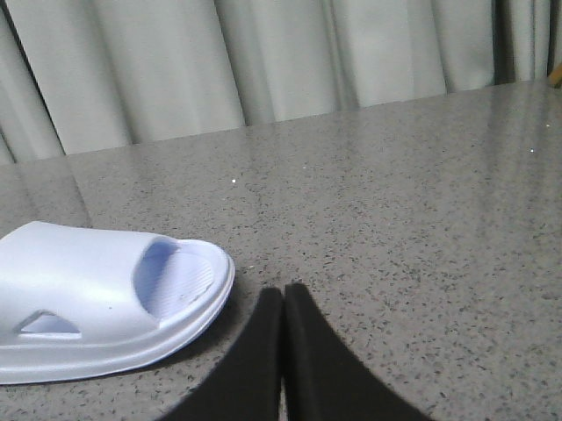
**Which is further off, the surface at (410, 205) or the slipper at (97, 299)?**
The farther one is the surface at (410, 205).

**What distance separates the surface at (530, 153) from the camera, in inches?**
It's about 15.3 in away.

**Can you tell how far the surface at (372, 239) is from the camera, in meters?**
It's roughly 0.299 m from the lens.

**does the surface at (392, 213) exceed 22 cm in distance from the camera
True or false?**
true

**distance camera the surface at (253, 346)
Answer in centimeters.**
About 8.3 cm from the camera.

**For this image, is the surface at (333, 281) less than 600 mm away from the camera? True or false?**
true

